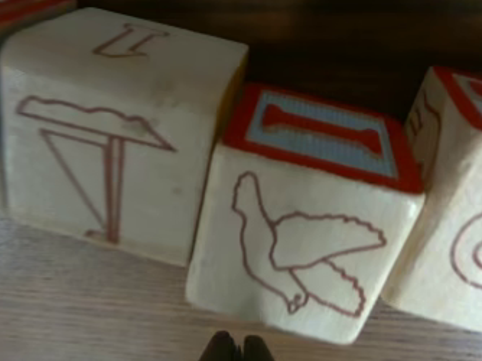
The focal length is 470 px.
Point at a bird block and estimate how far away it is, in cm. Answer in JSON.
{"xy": [315, 195], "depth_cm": 6.4}
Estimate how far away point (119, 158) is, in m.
0.066
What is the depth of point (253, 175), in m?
0.064
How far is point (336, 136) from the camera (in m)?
0.073
